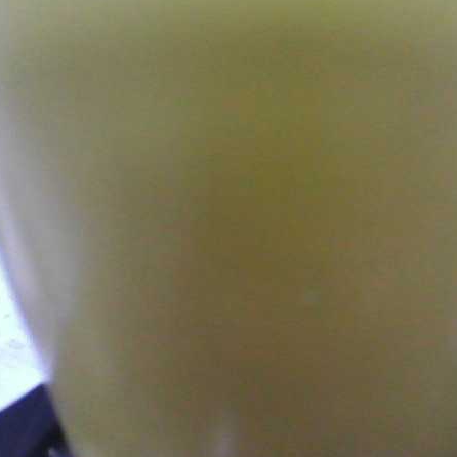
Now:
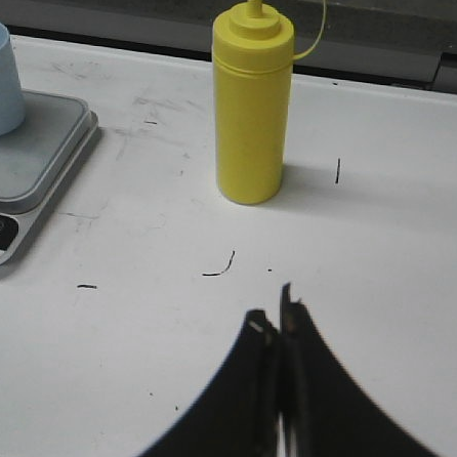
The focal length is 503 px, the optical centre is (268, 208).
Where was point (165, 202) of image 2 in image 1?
out of view
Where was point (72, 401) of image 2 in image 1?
out of view
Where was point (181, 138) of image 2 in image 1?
hidden
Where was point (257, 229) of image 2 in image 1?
out of view
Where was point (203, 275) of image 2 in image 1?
out of view
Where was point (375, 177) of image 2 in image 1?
out of view
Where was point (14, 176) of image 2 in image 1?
out of view
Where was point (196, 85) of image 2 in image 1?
hidden
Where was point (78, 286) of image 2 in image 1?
out of view
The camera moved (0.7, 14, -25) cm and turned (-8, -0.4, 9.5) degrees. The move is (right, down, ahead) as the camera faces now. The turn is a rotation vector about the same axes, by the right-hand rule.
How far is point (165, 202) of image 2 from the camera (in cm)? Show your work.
Match in image 1: out of view, so can't triangulate
Estimated depth ≈ 47.3 cm
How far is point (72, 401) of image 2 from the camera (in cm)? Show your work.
Match in image 1: out of view, so can't triangulate
Estimated depth ≈ 34.4 cm
